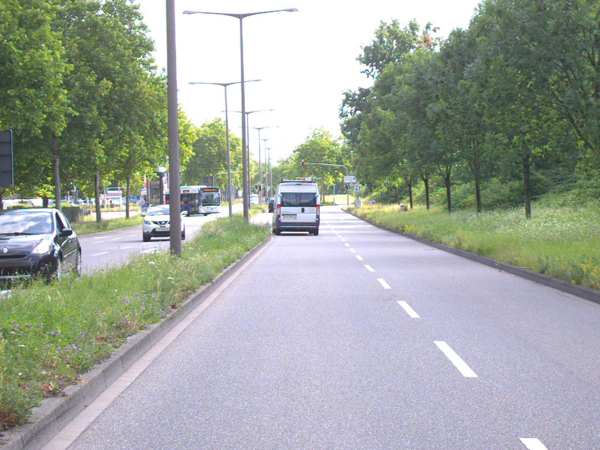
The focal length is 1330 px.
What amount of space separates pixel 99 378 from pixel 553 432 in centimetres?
358

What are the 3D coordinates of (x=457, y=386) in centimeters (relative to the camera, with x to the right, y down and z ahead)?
(133, 135, 1119)

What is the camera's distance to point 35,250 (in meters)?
25.1

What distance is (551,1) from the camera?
37629 millimetres

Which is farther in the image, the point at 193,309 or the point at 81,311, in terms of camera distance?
the point at 193,309

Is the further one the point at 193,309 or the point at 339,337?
the point at 193,309

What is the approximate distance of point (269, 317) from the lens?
1755 cm

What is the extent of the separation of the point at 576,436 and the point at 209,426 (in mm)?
2483

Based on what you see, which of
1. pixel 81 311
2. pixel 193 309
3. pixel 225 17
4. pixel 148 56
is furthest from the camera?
pixel 148 56

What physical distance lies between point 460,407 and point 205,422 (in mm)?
2022

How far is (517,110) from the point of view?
41.8 meters

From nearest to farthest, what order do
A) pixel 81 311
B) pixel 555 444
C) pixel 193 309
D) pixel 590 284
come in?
1. pixel 555 444
2. pixel 81 311
3. pixel 193 309
4. pixel 590 284

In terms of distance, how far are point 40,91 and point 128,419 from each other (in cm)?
4484

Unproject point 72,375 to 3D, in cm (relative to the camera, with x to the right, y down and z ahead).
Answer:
(-158, 104, 924)

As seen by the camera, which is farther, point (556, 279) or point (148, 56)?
point (148, 56)

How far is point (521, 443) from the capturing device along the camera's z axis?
28.1 ft

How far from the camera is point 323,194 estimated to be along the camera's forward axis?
206ft

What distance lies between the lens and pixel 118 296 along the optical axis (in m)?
15.1

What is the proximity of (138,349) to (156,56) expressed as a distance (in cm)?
6882

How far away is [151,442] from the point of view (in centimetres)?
852

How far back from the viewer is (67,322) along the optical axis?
462 inches

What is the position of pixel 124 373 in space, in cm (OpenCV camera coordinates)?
(-150, 126, 1135)

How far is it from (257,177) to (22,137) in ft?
36.6
